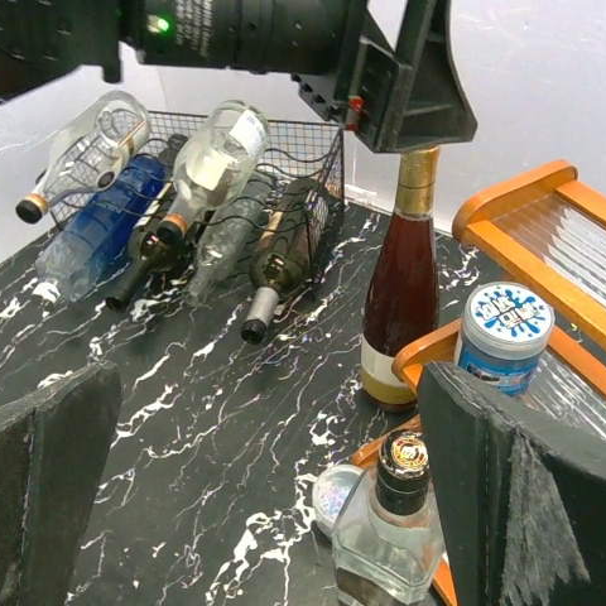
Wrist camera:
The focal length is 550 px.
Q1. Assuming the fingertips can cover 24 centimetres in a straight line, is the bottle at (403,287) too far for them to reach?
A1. yes

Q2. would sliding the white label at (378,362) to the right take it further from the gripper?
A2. yes

